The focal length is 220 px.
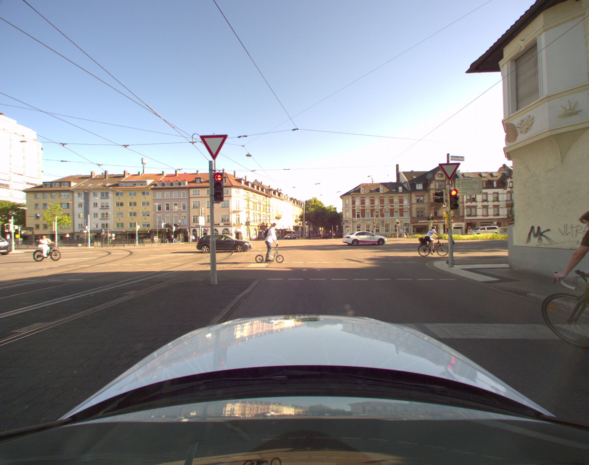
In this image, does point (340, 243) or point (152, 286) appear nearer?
point (152, 286)

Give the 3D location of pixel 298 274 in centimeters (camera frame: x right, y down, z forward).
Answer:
(0, 149, 764)

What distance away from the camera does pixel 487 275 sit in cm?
721

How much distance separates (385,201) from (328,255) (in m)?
49.6

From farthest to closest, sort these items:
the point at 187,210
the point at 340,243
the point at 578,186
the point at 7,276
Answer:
the point at 187,210 > the point at 340,243 > the point at 7,276 > the point at 578,186

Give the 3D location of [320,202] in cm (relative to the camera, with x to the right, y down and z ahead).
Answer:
(699, -917, 7085)

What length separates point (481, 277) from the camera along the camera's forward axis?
700cm

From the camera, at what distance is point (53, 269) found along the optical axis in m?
9.90

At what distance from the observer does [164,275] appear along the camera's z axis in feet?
25.3

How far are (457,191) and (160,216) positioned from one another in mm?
65622

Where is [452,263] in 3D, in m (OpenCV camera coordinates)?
(6.87, 1.40, 9.81)

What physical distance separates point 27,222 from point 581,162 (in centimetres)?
9591

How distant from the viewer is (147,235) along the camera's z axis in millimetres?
63269

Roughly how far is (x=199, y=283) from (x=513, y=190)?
10.5 metres

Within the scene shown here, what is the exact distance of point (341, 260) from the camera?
1135 cm

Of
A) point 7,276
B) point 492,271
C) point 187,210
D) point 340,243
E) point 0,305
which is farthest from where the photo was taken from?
point 187,210

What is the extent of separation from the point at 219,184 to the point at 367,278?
17.6 feet

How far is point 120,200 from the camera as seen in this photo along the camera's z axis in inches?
2302

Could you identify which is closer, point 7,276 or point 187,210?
point 7,276

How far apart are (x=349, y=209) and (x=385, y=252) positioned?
1733 inches

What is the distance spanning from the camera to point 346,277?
7.32 meters

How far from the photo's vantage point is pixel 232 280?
22.0 feet
